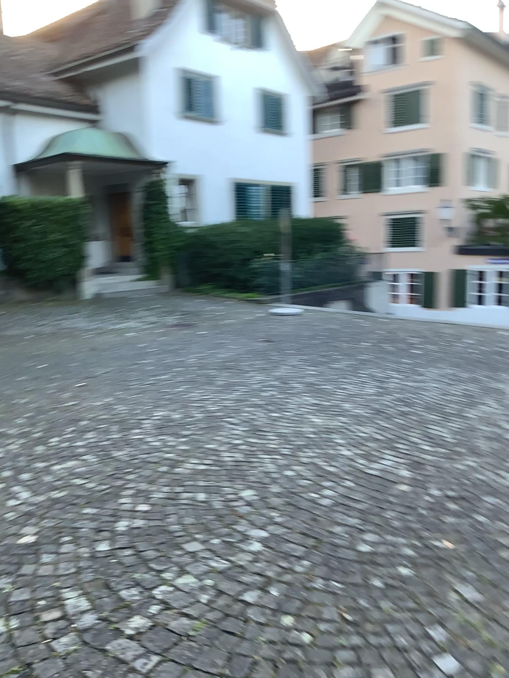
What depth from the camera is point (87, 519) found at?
2795 mm

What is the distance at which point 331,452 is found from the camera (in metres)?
3.87

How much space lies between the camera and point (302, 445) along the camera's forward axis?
4.02m

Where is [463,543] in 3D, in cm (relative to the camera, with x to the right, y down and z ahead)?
(99, 100, 265)

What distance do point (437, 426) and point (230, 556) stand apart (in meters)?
2.56

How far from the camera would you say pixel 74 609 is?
81.9 inches

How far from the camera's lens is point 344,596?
7.27 feet

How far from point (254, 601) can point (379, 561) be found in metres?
0.64

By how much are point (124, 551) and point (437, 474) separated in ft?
6.59

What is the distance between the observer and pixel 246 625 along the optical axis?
2.01 meters

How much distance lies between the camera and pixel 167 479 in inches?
131

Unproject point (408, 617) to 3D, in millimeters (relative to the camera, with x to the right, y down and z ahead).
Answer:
(575, 1061, 2086)

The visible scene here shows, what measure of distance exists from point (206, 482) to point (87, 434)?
1239mm

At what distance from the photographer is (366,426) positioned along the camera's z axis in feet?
14.7

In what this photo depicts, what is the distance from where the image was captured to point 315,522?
285 centimetres

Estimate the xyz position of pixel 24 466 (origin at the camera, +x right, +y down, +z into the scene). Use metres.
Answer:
(-1.41, 0.83, 3.46)
